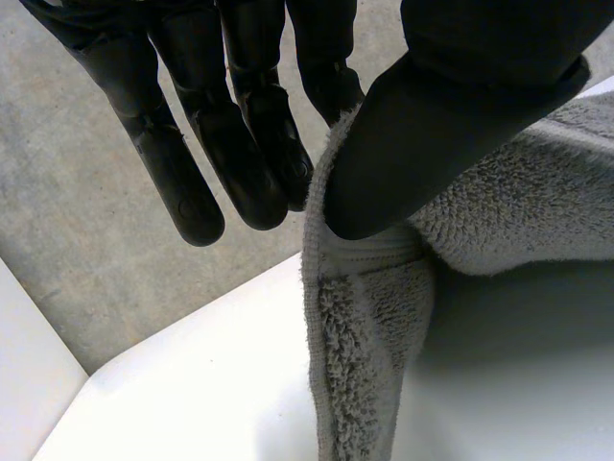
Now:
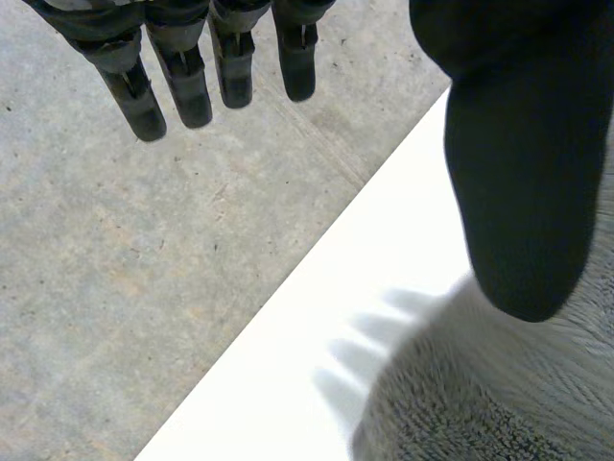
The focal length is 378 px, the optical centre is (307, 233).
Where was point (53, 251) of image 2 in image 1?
[140, 174]
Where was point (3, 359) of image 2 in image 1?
[85, 237]
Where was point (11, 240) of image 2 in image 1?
[115, 157]
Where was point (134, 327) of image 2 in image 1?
[176, 247]
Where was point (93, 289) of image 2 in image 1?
[157, 210]
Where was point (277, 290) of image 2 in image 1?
[287, 259]
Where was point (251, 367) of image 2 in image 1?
[248, 305]
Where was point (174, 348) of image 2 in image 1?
[198, 273]
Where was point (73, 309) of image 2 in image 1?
[140, 220]
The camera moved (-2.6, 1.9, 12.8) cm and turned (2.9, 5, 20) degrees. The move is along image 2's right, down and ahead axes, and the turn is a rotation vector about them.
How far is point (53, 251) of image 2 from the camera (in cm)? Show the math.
Same point in image 1: (140, 174)
Lens distortion: small
With the camera's turn undone = (140, 174) rotated by (-2.9, -5, -20) degrees = (93, 260)
Parallax in x = 93 - 53 = 40 px
Pixels from centre = 93 - 307 = -214 px
Depth = (focal length × move right - pixels from centre × move ahead) / parallax = (378 × (-2.6) - (-214) × 12.8) / 40 = (-982.8 - (-2739.2)) / 40 = 1756.4 / 40 = 43.9 cm
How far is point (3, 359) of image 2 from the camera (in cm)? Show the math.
Same point in image 1: (85, 237)
Lens distortion: small
With the camera's turn undone = (85, 237) rotated by (-2.9, -5, -20) degrees = (56, 343)
Parallax in x = 56 - 3 = 53 px
Pixels from centre = 56 - 307 = -251 px
Depth = (focal length × move right - pixels from centre × move ahead) / parallax = (378 × (-2.6) - (-251) × 12.8) / 53 = (-982.8 - (-3212.8)) / 53 = 2230 / 53 = 42.1 cm
